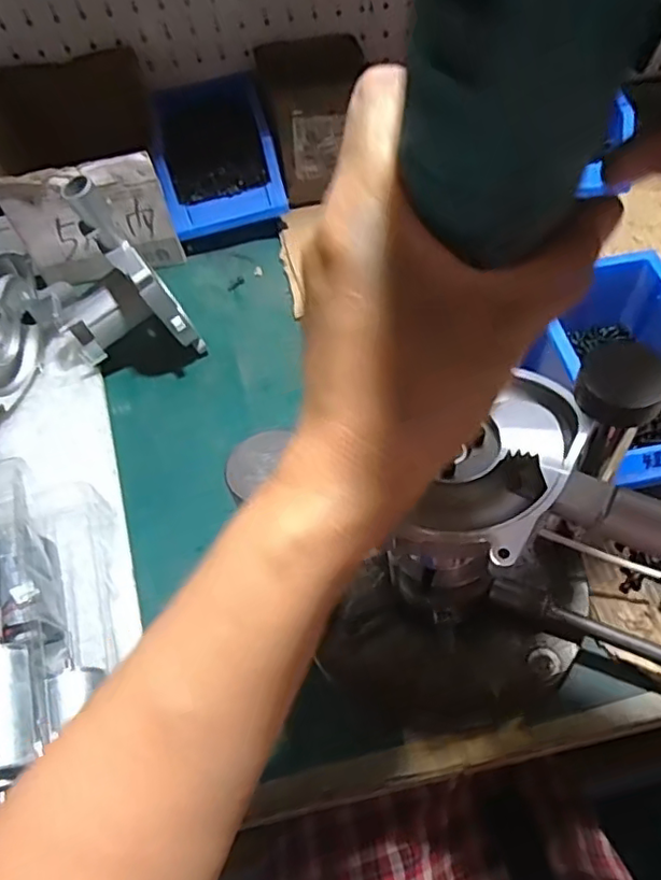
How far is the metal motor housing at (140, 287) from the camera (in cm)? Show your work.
Edge pixels: (67, 179), (196, 359)
Actual span ≈ 17.9 cm
Span in the image = √((196 − 67)² + (359 − 179)²) = 221 px
Focal length ≈ 630 px
Depth = focal length × actual span / span in the image = 630 × 17.9 / 221 = 51.0 cm
